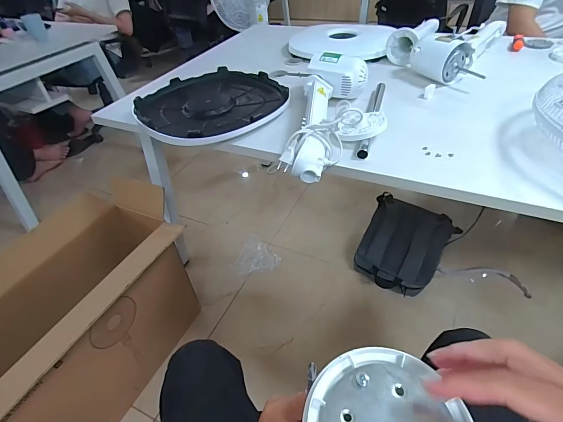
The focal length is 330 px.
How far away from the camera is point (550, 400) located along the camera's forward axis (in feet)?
0.562

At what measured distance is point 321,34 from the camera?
4.386 feet

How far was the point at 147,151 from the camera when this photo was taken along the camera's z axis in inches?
47.97

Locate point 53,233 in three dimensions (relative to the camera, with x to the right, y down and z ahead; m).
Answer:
(-0.713, 0.071, 1.047)

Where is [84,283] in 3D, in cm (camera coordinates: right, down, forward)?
(-62.5, 23.1, 106.0)

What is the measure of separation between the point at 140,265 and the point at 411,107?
825 millimetres

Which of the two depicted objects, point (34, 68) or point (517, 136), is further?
point (34, 68)

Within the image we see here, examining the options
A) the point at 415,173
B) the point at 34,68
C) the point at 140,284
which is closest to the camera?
the point at 415,173

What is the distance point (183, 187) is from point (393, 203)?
3.868 ft

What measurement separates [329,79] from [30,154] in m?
2.269

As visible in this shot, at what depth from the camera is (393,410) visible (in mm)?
219

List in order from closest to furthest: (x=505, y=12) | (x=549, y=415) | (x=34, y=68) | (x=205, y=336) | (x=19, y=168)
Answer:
1. (x=549, y=415)
2. (x=205, y=336)
3. (x=505, y=12)
4. (x=34, y=68)
5. (x=19, y=168)

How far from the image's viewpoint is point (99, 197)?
46.46 inches

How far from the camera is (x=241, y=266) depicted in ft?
5.139

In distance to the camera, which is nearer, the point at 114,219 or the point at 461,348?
the point at 461,348

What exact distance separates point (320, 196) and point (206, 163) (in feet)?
2.488

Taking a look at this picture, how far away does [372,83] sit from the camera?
102.1cm

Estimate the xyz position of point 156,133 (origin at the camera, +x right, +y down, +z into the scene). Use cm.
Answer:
(-31.3, -19.3, 83.7)

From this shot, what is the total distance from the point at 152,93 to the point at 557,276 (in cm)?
185.5

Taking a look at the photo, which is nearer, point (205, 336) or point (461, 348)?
point (461, 348)

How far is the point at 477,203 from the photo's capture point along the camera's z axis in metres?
0.658

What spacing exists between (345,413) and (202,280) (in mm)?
1384

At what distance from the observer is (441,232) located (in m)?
1.384
